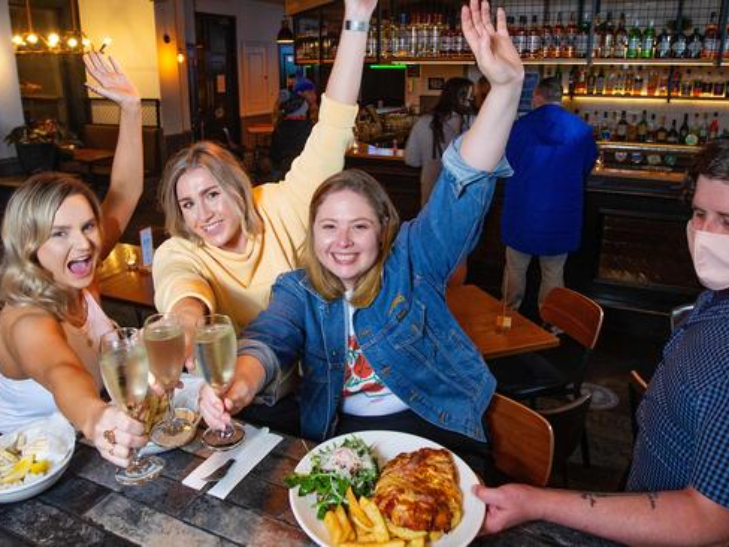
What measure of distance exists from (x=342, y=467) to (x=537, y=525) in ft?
1.39

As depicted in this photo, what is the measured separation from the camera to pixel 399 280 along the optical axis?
1.85 m

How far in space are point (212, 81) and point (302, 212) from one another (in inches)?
426

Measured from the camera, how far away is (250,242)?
2152 mm

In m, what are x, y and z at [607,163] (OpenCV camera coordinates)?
(2.22, -1.01, 5.65)

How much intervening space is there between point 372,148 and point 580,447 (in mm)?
3689

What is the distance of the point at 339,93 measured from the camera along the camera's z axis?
2.20m

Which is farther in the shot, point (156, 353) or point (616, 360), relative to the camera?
point (616, 360)

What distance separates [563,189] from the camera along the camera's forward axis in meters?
4.24

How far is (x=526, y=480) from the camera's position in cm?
183

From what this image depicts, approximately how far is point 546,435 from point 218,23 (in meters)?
12.2

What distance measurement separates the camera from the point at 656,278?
4.58 metres

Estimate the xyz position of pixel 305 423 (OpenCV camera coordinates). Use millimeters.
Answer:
(-181, 460, 1887)

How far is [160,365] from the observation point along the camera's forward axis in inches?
50.3

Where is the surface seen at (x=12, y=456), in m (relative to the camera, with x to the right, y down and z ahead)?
(-0.80, 0.41, 1.39)

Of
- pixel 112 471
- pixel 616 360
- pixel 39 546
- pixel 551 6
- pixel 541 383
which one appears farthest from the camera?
pixel 551 6

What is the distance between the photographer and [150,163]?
9624 mm

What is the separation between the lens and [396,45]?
6361 millimetres

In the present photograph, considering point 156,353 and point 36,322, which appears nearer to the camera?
point 156,353

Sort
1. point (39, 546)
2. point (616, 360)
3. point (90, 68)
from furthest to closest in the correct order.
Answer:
point (616, 360)
point (90, 68)
point (39, 546)

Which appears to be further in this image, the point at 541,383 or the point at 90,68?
the point at 541,383

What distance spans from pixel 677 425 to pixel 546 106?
3.26m

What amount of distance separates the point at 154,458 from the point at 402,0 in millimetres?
6500
